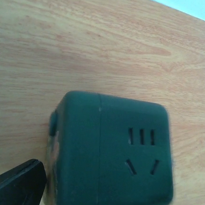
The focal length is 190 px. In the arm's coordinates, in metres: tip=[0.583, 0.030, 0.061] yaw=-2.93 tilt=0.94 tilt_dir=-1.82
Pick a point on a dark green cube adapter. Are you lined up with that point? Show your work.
Dark green cube adapter: pixel (112, 154)
Going straight down, the gripper lands at: (130, 170)
Gap right in the picture: about -0.017 m
Gap up in the picture: about 0.006 m
Picture right, in the arm's axes = (cos(yaw), sin(yaw)) = (cos(-2.93), sin(-2.93)) = (-0.978, -0.210)
Picture up, in the arm's axes = (-sin(yaw), cos(yaw)) = (0.210, -0.978)
Move = gap right * picture right + gap up * picture up = -0.017 * (-0.978, -0.210) + 0.006 * (0.210, -0.978) = (0.018, -0.002) m
Goal = tip + move = (0.583, 0.030) + (0.018, -0.002) = (0.601, 0.028) m
Distance to move = sqrt(0.018^2 + (-0.002)^2) = 0.018 m
Lined up (within 0.02 m)? 0.018 < 0.02, so yes
